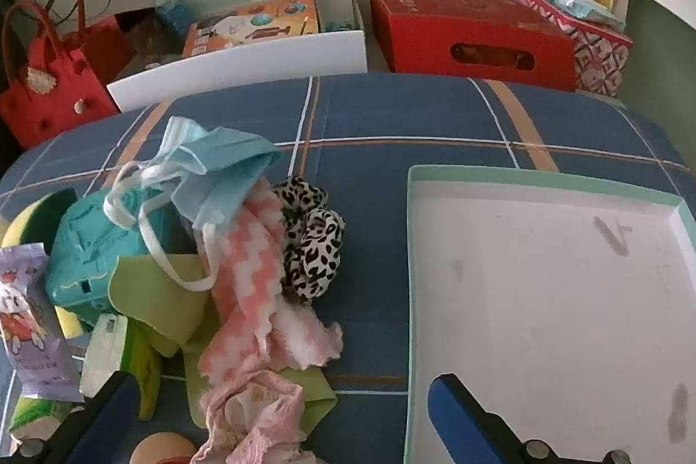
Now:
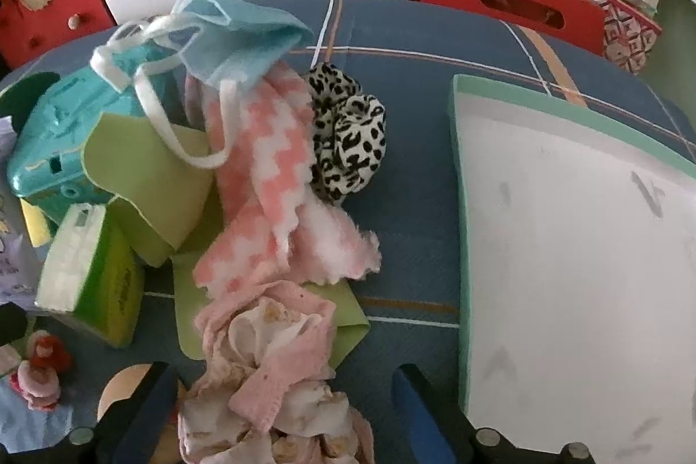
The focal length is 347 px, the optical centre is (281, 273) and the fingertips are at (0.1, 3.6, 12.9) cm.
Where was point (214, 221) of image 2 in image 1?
[213, 318]
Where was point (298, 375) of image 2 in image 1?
[274, 440]
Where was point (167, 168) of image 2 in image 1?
[170, 291]
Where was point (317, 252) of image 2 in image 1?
[289, 347]
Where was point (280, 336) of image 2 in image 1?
[263, 411]
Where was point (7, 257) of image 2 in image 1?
[47, 354]
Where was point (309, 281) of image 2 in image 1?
[287, 367]
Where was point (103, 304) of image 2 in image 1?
[131, 390]
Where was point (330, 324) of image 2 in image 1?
[298, 401]
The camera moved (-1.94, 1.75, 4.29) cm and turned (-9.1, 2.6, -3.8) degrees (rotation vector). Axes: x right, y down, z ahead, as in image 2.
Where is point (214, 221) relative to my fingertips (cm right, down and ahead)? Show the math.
Same point in image 1: (213, 318)
Lens distortion: small
Corrected for the turn = (213, 318) rotated by (9.1, -2.6, 3.8) degrees = (196, 258)
Disparity in y = 258 − 221 = 37 px
Pixels from centre = 258 − 273 = -15 px
Depth = (focal length × move down − pixels from centre × move ahead) ÷ disparity = (347 × 1.75 − (-15) × 4.29) ÷ 37 = (607.25 − (-64.35)) ÷ 37 = 671.6 ÷ 37 = 18.2 cm
Right of the camera = (x − centre x) × depth ÷ focal length = (214 − 281) × 18.2 ÷ 347 = -3.5 cm
Down from the camera = (y − centre y) × depth ÷ focal length = (221 − 273) × 18.2 ÷ 347 = -2.7 cm
From the fingertips = (right, down, depth) − fingertips = (-3.5, -2.7, 18.2) − (0.1, 3.6, 12.9) = (-3.6, -6.3, 5.3) cm
Between the fingers? no
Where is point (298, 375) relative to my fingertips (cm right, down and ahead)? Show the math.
Same point in image 1: (274, 440)
Lens distortion: significant, but it mostly cancels in the depth
Corrected for the turn = (274, 440) rotated by (9.1, -2.6, 3.8) degrees = (250, 376)
Disparity in x = 250 − 298 = -48 px
Pixels from centre = 250 − 281 = -31 px
Depth = (focal length × move right − pixels from centre × move ahead) ÷ disparity = (347 × (-1.94) − (-31) × 4.29) ÷ (-48) = (-673.18 − (-132.99)) ÷ (-48) = -540.19 ÷ (-48) = 11.3 cm
Right of the camera = (x − centre x) × depth ÷ focal length = (298 − 281) × 11.3 ÷ 347 = 0.6 cm
Down from the camera = (y − centre y) × depth ÷ focal length = (375 − 273) × 11.3 ÷ 347 = 3.3 cm
From the fingertips = (right, down, depth) − fingertips = (0.6, 3.3, 11.3) − (0.1, 3.6, 12.9) = (0.5, -0.3, -1.6) cm
Between the fingers? yes
